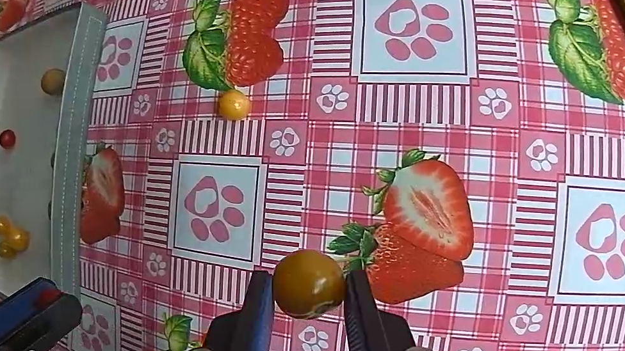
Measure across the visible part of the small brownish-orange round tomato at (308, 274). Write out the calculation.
Actual span ≈ 2.0 cm
Opposite edges: (308, 250), (308, 318)
Span in the image = 318 − 250 = 68 px
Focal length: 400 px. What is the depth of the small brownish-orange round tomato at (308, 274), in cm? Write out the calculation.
Depth = focal length × actual span / span in the image = 400 × 2.0 / 68 = 11.8 cm
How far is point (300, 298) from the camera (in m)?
0.11
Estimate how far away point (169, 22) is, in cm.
29.0
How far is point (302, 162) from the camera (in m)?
0.24
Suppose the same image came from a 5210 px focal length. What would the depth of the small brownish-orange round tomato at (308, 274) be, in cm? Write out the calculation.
Depth = focal length × actual span / span in the image = 5210 × 2.0 / 68 = 153.2 cm
